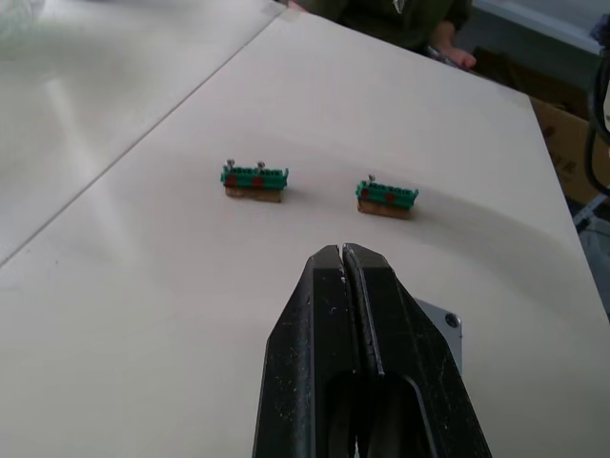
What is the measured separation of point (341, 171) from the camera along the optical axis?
1.069 feet

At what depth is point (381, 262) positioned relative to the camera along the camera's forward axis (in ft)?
0.261

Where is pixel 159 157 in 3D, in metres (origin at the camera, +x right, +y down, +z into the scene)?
(-0.112, -0.054, 0.286)

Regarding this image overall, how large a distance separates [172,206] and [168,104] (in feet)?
0.420

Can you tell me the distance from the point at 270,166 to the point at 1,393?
0.218 metres

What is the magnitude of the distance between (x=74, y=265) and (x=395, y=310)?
20.7 cm

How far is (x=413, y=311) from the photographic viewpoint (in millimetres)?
70

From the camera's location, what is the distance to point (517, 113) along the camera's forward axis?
1.639 ft

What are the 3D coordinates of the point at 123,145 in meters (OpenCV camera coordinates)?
(-0.140, -0.064, 0.287)

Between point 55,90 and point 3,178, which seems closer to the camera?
point 3,178

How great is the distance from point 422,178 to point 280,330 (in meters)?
0.306

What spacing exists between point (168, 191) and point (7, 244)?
0.321 ft

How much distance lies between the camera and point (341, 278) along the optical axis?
0.245 feet

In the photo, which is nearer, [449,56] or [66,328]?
[66,328]

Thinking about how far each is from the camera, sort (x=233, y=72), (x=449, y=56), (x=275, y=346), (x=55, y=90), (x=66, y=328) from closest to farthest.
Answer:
1. (x=275, y=346)
2. (x=66, y=328)
3. (x=55, y=90)
4. (x=233, y=72)
5. (x=449, y=56)

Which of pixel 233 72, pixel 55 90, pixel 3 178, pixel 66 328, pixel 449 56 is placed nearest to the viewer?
pixel 66 328

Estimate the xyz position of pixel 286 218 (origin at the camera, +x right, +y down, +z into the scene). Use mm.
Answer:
(-14, -7, 275)

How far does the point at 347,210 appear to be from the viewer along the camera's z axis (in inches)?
11.64

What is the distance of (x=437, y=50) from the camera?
0.817 m

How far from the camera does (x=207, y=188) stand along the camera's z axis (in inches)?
10.86

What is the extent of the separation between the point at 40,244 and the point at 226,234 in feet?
0.353

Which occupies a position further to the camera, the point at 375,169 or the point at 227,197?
the point at 375,169

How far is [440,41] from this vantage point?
0.856 meters
